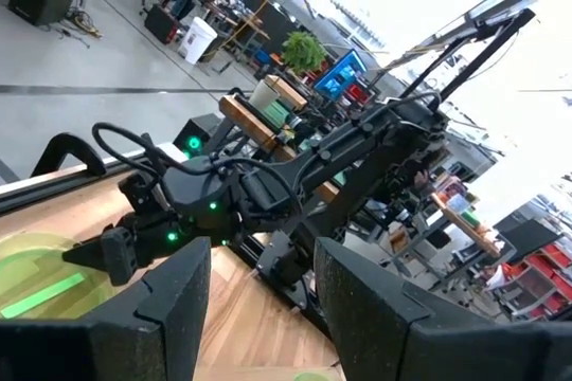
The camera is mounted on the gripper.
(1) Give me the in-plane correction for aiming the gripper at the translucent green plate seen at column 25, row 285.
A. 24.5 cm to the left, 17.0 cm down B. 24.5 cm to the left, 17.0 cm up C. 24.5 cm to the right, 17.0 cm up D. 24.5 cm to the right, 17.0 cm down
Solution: A
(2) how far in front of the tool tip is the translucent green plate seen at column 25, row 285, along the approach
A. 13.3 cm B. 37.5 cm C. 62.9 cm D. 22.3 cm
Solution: D
